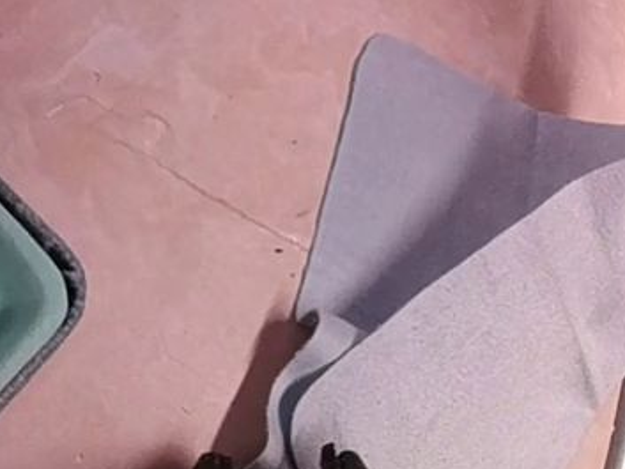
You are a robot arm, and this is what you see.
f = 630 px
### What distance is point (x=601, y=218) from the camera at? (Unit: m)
It's roughly 0.118 m from the lens.

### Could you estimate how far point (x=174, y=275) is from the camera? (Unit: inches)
I'd say 4.3 in.

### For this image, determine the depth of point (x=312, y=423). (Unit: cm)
Roughly 10.6 cm from the viewpoint.

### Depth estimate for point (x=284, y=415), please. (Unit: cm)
Around 10.7 cm.

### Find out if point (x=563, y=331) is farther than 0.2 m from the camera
nope

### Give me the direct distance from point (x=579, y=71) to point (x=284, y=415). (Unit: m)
Looks like 0.141 m.

